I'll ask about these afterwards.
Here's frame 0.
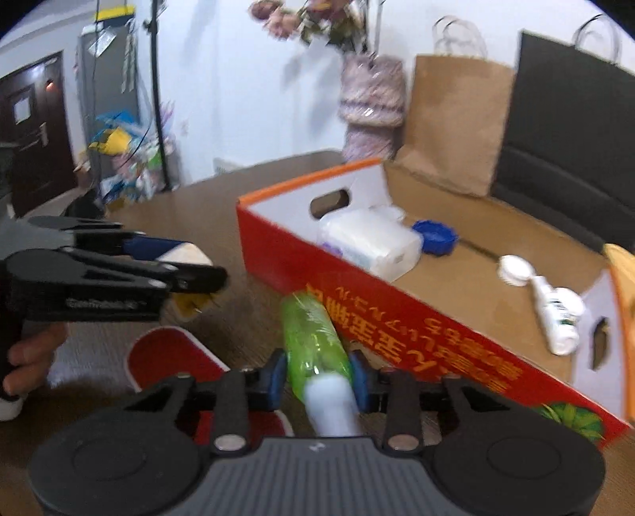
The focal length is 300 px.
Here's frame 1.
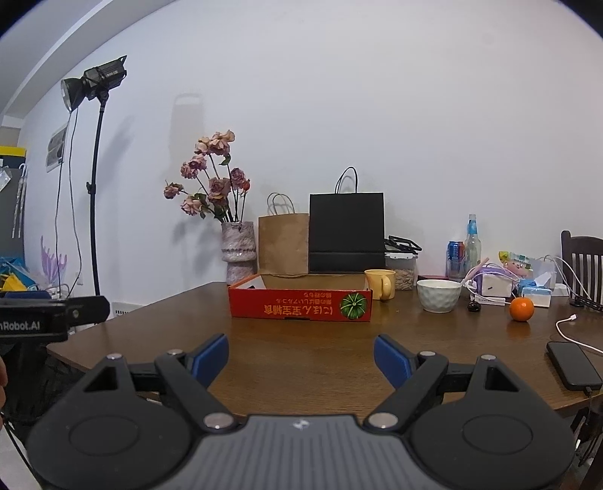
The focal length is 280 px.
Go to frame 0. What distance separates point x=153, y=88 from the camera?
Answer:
62.1 centimeters
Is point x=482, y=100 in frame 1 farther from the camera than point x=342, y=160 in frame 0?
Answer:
yes
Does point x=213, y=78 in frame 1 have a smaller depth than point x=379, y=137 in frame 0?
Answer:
no
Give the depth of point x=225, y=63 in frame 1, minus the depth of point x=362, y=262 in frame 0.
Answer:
77.4 centimeters
